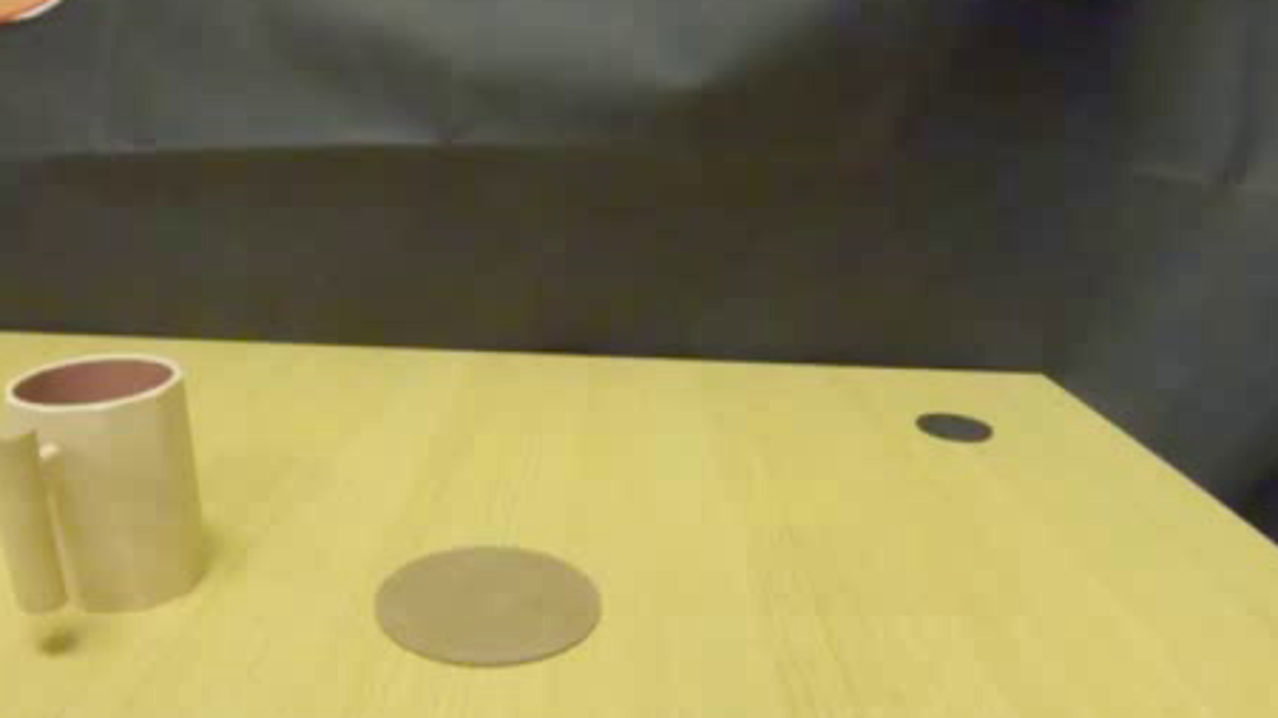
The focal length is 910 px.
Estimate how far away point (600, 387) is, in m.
0.676
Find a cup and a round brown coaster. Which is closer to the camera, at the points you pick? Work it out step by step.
Cup: pixel (97, 498), depth ≈ 33.9 cm
Round brown coaster: pixel (487, 603), depth ≈ 37.5 cm
Comparison: 33.9 < 37.5
Answer: cup
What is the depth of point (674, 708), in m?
0.304
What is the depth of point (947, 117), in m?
0.618
